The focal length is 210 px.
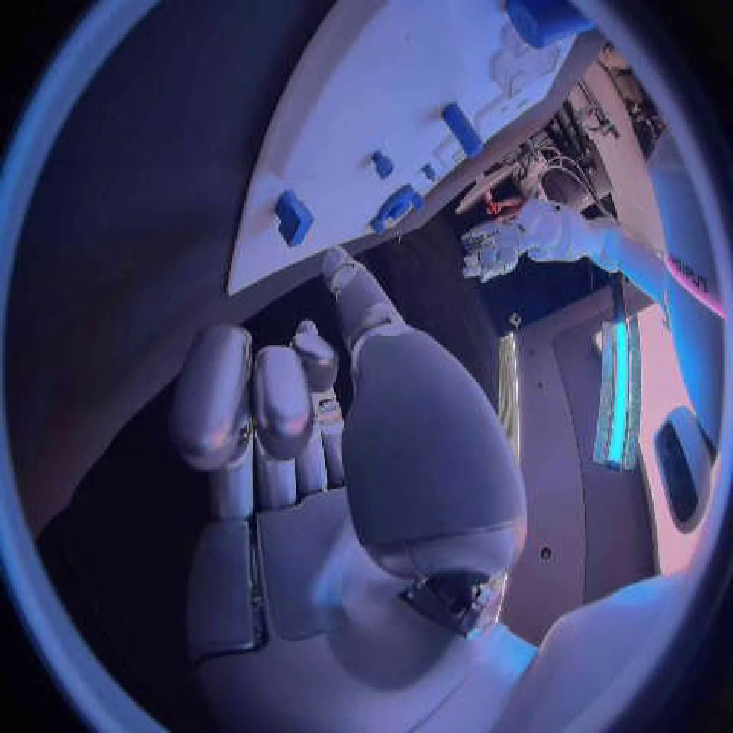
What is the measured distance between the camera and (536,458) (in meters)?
1.324

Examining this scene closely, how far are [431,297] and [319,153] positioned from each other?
54.47 inches

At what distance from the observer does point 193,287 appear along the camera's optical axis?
11.9 cm

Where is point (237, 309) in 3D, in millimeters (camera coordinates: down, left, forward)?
(-56, 148, 216)

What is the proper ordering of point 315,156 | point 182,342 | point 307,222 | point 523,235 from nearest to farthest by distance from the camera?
point 315,156 → point 307,222 → point 182,342 → point 523,235

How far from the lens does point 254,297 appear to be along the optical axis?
9.04 inches

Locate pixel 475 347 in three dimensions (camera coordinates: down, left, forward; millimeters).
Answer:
(-146, -1052, 1706)

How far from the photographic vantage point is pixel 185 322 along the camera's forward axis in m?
0.141

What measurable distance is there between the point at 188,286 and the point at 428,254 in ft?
5.497

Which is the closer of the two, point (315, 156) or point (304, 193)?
point (315, 156)

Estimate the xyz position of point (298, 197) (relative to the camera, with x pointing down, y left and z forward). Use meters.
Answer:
(-0.097, 0.045, 0.124)

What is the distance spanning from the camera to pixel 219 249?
0.114m

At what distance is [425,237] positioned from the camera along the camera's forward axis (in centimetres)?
156.1

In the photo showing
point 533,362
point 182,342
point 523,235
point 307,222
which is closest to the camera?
point 307,222

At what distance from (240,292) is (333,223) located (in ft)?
0.388

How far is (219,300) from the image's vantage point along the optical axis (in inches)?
6.46

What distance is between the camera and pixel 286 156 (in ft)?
0.244

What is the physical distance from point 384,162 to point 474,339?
190.8cm

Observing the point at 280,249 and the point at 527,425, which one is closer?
the point at 280,249

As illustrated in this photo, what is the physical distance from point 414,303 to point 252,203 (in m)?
1.163

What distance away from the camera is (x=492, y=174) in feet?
3.553

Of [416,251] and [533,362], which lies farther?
[533,362]

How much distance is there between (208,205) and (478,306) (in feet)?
8.341
